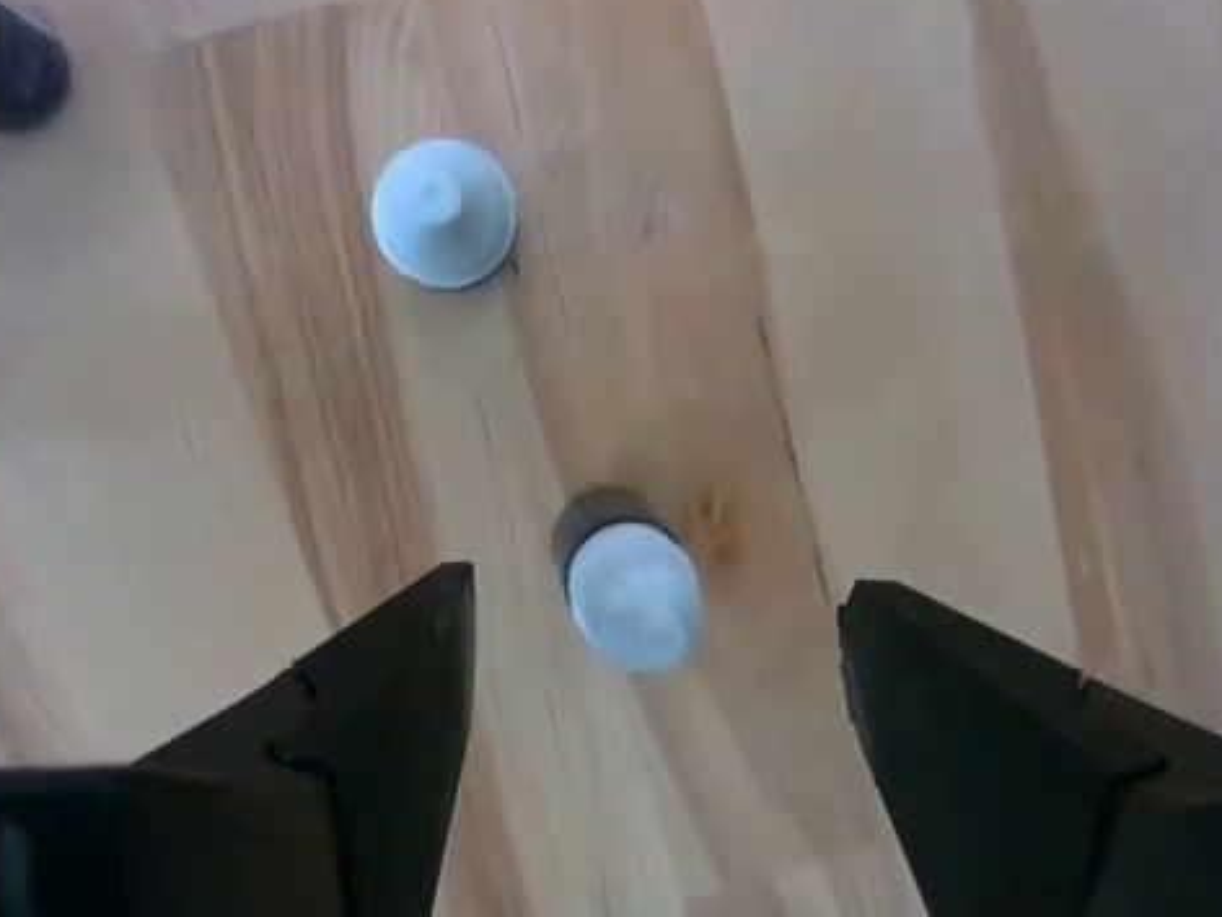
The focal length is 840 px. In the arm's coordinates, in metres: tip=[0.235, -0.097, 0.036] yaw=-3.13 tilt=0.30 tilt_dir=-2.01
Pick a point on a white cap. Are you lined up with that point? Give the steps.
White cap: pixel (633, 599)
Spot straight below the gripper: (669, 604)
Error right in the picture ≈ -0.005 m
Error up in the picture ≈ 0.002 m
Picture right, in the arm's axes = (cos(yaw), sin(yaw)) = (cos(-3.13), sin(-3.13)) = (-1.000, -0.012)
Picture up, in the arm's axes = (-sin(yaw), cos(yaw)) = (0.012, -1.000)
Move = error right × picture right + error up × picture up = -0.005 × (-1.000, -0.012) + 0.002 × (0.012, -1.000) = (0.005, -0.002) m
Goal = tip + move = (0.235, -0.097) + (0.005, -0.002) = (0.240, -0.099) m
Length of the move = √(0.005² + (-0.002)²) = 0.005 m
Lined up (within 0.02 m)? 0.005 < 0.02, so yes
